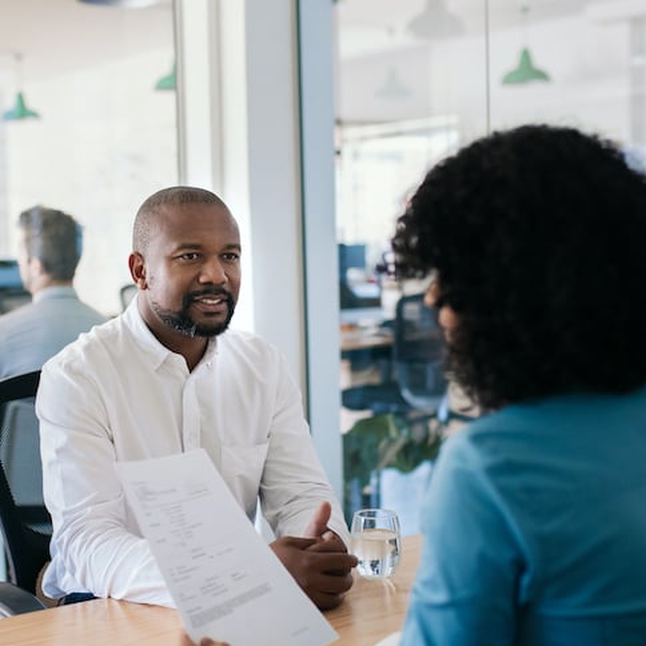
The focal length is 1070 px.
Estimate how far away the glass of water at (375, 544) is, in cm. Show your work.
Edge pixels: (375, 508), (375, 579)
Actual size ≈ 11.2 cm
Apparent size = 579 - 508 = 71 px
Depth = focal length · actual size / apparent size = 1070 · 11.2 / 71 = 168.8 cm
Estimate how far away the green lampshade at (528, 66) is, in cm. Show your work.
Edge pixels: (501, 78), (550, 78)
Actual size ≈ 19.3 cm
Apparent size = 550 - 501 = 49 px
Depth = focal length · actual size / apparent size = 1070 · 19.3 / 49 = 421.4 cm
